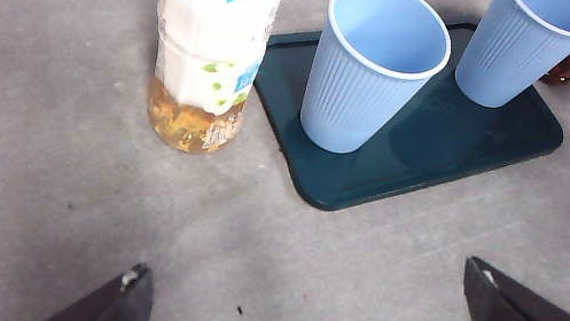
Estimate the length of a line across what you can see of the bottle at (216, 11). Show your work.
Actual span ≈ 6.0 cm
Opposite edges: (158, 6), (273, 17)
Span in the image = √((273 - 158)² + (17 - 6)²) = 116 px
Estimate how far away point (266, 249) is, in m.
0.34
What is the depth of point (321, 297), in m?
0.34
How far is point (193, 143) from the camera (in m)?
0.35
